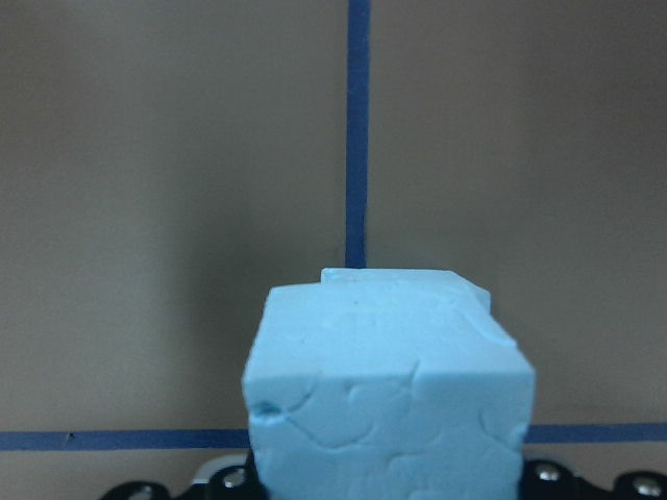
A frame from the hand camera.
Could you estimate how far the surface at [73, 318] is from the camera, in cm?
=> 23.2 cm
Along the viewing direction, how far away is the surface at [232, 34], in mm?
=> 218 mm
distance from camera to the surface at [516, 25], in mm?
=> 219 mm
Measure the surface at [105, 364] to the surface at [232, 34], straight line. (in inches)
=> 6.6 in
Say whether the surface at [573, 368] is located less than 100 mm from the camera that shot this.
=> no
